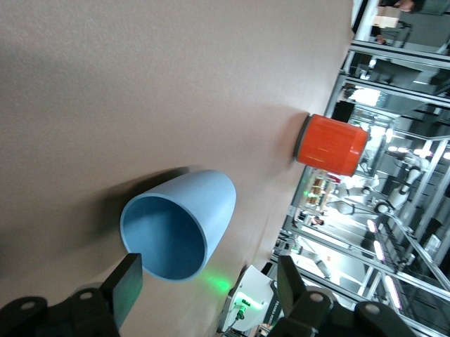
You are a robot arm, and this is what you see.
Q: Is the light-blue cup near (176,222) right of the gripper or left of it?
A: Left.
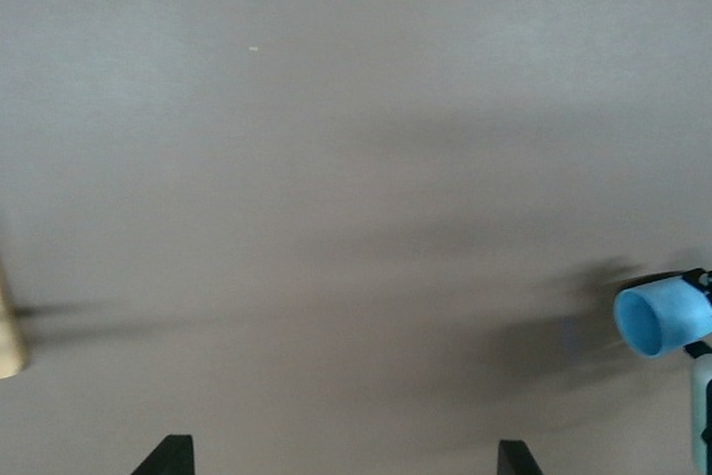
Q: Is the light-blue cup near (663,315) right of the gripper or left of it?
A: Right.
